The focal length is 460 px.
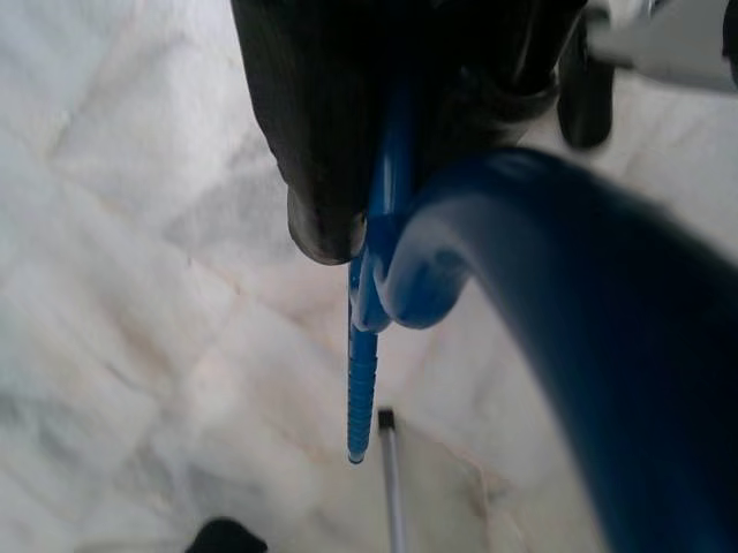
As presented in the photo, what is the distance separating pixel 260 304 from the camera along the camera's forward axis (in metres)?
0.63

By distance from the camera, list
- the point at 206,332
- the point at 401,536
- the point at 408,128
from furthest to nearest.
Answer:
the point at 206,332, the point at 401,536, the point at 408,128

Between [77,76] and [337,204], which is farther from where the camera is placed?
[77,76]

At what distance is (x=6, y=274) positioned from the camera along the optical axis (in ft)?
2.02

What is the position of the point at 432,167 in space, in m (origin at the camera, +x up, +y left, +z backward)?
(0.017, -0.009, -0.067)

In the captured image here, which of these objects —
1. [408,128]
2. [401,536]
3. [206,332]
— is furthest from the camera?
[206,332]

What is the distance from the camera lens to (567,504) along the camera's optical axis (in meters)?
0.68

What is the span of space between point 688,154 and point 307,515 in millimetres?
739

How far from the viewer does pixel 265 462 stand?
2.151 feet

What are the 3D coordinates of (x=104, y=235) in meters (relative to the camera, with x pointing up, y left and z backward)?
(0.062, 0.361, -0.613)

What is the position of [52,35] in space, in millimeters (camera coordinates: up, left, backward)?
(314, 405, -575)

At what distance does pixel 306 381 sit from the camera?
2.107ft

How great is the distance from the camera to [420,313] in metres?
0.08

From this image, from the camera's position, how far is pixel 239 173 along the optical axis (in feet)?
1.98

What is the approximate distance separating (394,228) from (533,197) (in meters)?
0.02

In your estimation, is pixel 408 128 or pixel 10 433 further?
pixel 10 433

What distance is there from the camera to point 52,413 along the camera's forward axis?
64.1cm

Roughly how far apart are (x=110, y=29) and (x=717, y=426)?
729 millimetres

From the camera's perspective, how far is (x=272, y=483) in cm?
65.9

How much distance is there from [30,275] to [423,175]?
727mm

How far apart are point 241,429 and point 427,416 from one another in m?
0.27

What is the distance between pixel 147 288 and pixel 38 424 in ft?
0.85

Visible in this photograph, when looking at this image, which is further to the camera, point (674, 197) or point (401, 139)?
point (674, 197)
